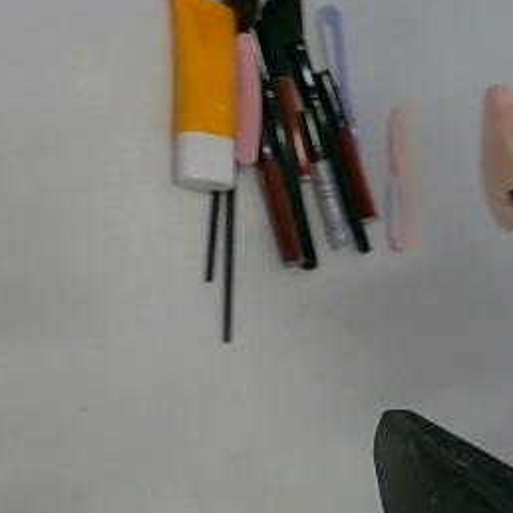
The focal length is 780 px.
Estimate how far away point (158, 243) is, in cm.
42.3
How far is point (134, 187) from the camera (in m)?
0.418
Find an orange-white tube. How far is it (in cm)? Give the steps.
Location: (203, 20)
Opposite edges: (175, 89), (235, 89)
Span in pixels = 235 - 175 = 60 px
Real span: about 3.5 cm
Distance = focal length * real span / span in pixels = 780 * 3.5 / 60 = 45.5 cm
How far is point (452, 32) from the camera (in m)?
0.595
